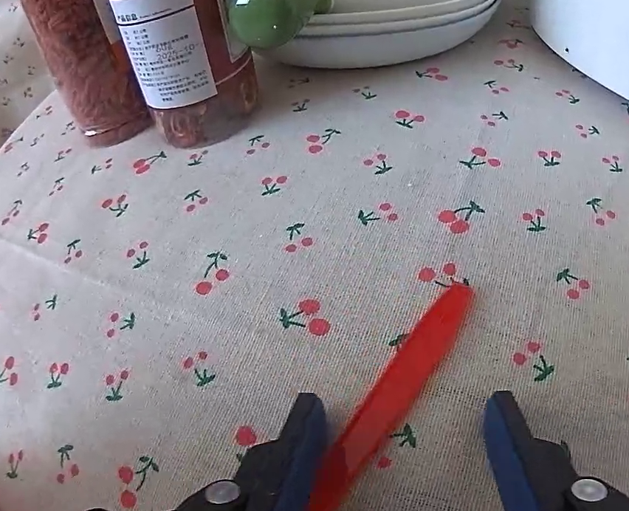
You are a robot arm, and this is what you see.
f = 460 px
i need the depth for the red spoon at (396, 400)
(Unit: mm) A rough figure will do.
114
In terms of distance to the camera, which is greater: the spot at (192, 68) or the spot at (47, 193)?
spot at (47, 193)
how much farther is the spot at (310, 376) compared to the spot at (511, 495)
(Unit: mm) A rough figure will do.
48
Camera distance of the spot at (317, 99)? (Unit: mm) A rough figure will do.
205
